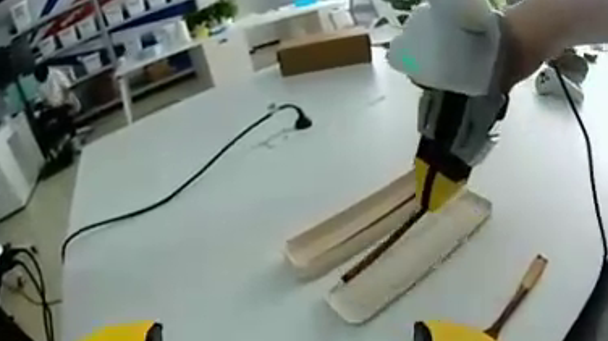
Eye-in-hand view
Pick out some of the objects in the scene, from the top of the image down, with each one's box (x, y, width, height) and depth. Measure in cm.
cardboard box: [277, 27, 95, 49]; 101.3 cm
cardboard box: [146, 60, 30, 22]; 474.9 cm

